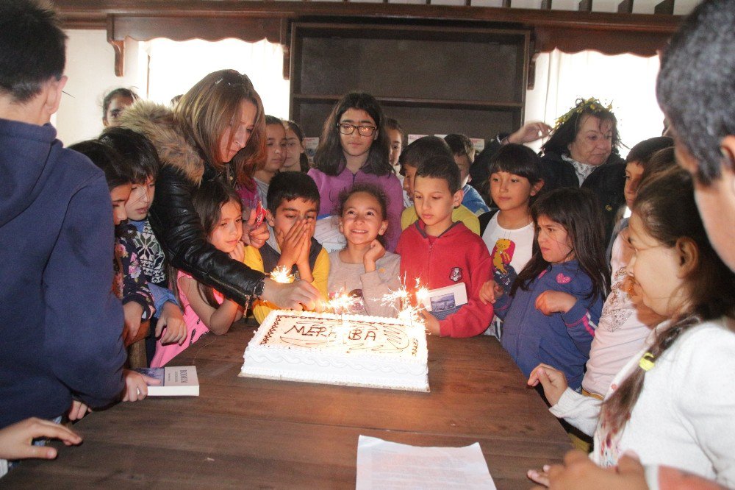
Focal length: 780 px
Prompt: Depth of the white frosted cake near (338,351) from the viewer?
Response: The range from the camera to the white frosted cake near (338,351) is 1.82 meters.

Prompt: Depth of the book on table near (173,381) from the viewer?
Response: The range from the camera to the book on table near (173,381) is 1.71 meters.

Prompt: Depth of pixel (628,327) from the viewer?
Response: The range from the camera to pixel (628,327) is 2.10 meters.

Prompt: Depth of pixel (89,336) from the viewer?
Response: The range from the camera to pixel (89,336) is 1.49 meters.

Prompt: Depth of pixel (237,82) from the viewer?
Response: The range from the camera to pixel (237,82) is 2.24 meters.

